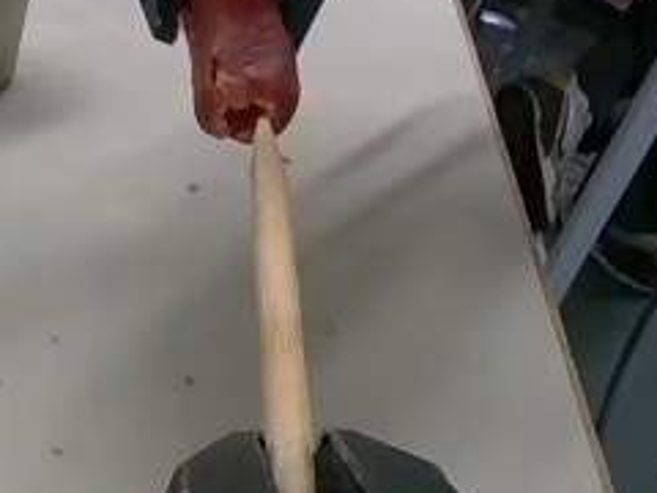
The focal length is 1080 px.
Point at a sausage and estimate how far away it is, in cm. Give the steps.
Location: (245, 53)
Endpoints: (185, 25), (280, 12)
Size in pixels = sqrt((280 - 185)^2 + (25 - 12)^2) = 96 px
Physical size ≈ 1.6 cm
Distance from the camera = focal length * physical size / size in pixels = 1080 * 1.6 / 96 = 18.0 cm
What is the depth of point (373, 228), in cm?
34.1
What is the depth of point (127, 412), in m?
0.25
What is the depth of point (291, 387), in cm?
11.1
